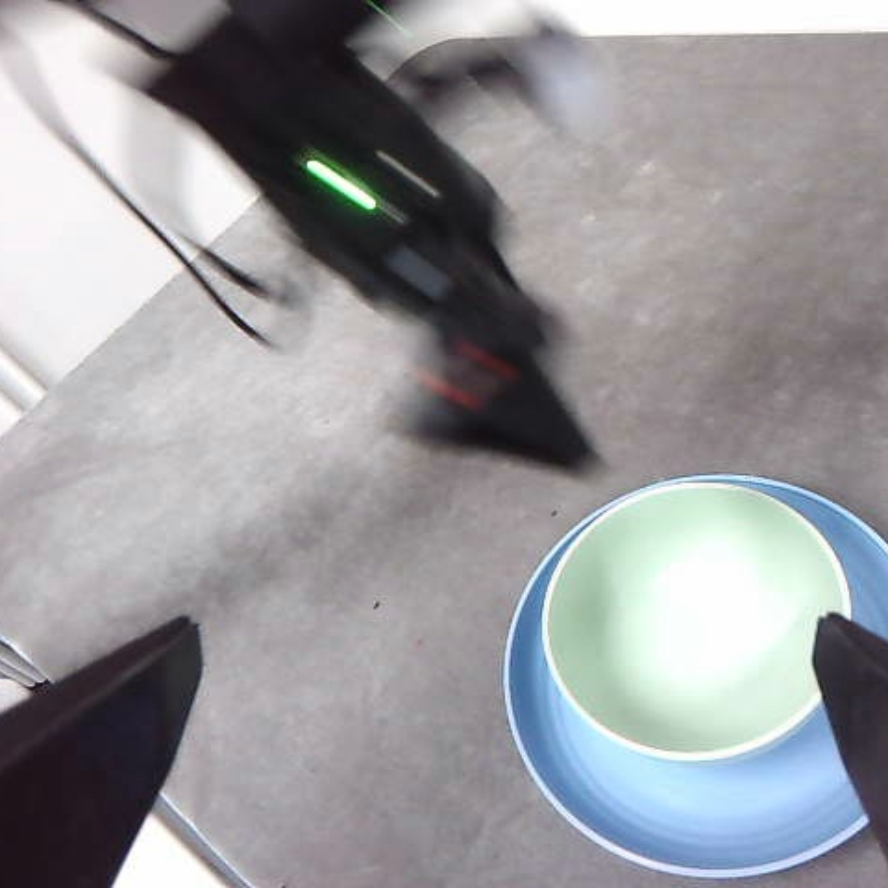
> If the goal is alignment with the green bowl seen at (687, 600), is the correct sideways move for the gripper right or left?
right
> where is the plate seen at (757, 813) relative to the green bowl seen at (687, 600) in camera left/right, up/down, forward/back terms? Measure in cm. Count left and up and forward as positive.
[-1, -8, -7]
